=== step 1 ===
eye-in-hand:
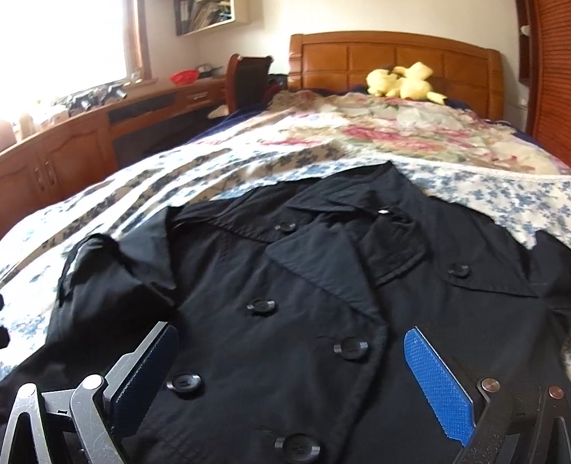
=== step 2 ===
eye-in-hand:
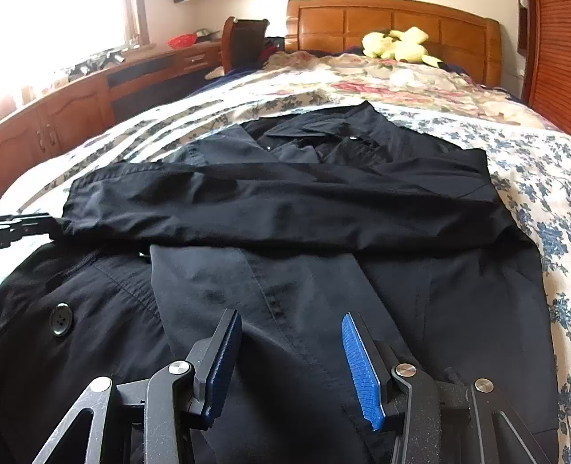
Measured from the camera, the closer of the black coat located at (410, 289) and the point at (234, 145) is the black coat located at (410, 289).
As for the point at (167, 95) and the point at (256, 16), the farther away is the point at (256, 16).
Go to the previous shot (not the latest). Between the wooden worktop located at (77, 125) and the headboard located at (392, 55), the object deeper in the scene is the headboard.
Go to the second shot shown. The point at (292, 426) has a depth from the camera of 9 centimeters.
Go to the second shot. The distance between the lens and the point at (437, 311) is 15 centimeters.
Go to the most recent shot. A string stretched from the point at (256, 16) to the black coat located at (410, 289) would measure 228 centimeters.
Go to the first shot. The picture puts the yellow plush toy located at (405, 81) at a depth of 131 centimeters.
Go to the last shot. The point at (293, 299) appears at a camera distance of 16 centimeters.
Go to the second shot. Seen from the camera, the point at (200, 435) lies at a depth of 9 centimeters.
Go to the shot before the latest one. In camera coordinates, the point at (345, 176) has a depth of 46 centimeters.
